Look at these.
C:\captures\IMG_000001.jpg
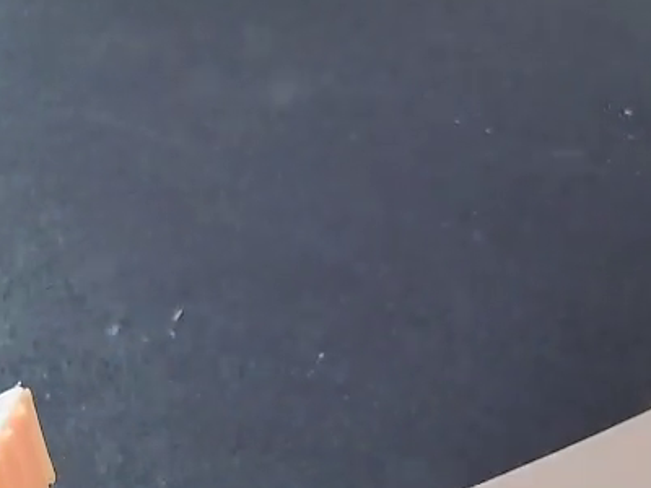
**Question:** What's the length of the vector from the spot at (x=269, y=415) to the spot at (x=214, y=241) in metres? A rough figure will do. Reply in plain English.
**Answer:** Close to 0.07 metres.

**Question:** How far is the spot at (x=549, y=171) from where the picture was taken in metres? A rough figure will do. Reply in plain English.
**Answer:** About 0.34 metres from the camera.

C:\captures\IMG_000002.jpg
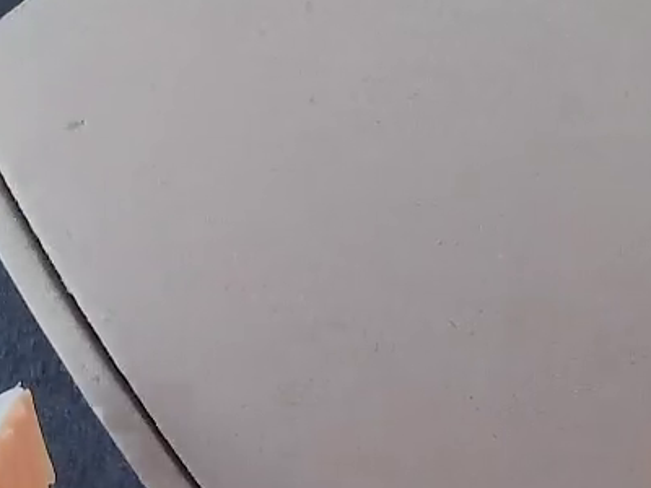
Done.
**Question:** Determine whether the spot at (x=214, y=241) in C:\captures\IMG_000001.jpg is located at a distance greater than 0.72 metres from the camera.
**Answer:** nope

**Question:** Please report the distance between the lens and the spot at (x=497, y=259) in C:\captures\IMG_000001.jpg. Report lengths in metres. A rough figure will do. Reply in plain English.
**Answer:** Its depth is about 0.33 metres.

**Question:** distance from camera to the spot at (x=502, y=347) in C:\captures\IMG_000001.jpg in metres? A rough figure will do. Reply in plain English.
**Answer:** It's 0.31 metres away.

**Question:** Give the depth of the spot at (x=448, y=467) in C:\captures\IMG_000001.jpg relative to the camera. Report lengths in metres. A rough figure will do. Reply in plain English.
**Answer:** Roughly 0.30 metres.

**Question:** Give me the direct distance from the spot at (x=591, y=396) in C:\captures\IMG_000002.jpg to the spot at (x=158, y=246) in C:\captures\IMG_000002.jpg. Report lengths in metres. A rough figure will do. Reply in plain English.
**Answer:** 0.06 metres

